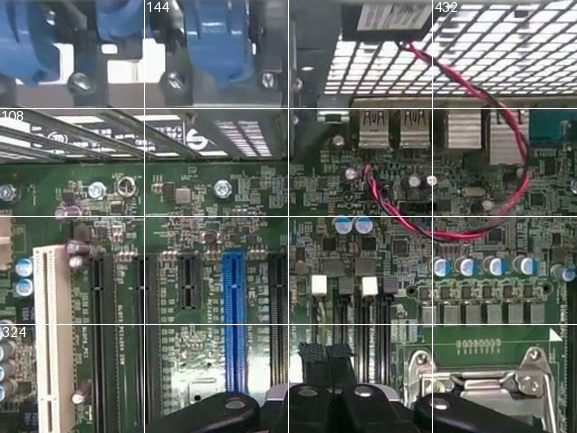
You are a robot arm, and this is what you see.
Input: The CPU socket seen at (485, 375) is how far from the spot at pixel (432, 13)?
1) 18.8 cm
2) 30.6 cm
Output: 1
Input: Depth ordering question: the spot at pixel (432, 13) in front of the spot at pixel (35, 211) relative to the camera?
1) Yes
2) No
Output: 1
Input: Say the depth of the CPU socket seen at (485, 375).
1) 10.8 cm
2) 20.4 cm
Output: 2
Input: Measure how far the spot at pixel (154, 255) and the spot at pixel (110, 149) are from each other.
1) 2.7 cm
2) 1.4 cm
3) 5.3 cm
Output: 3
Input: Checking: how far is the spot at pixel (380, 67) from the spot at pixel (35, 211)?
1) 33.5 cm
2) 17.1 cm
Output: 2
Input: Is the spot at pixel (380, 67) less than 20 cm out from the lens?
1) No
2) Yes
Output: 2
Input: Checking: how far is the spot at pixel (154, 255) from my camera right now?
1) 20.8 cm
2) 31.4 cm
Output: 1
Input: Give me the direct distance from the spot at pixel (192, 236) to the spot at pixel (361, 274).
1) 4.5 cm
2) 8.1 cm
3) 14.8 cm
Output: 2
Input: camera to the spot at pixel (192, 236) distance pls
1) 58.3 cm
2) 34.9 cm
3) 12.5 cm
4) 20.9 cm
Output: 4
